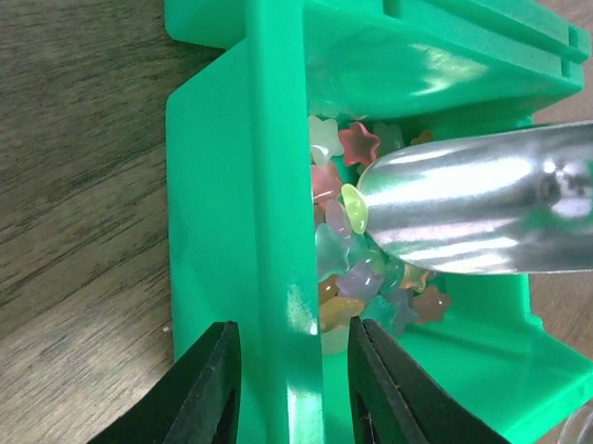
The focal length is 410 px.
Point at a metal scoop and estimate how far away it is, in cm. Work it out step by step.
Location: (531, 199)
Endpoints: (489, 136), (500, 273)
Apparent span = sqrt((500 - 489)^2 + (273 - 136)^2) = 137 px
Real span: about 5.3 cm
Depth = focal length * real span / apparent span = 410 * 5.3 / 137 = 15.9 cm
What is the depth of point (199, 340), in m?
0.081
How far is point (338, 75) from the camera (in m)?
0.125
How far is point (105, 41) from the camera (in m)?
0.130
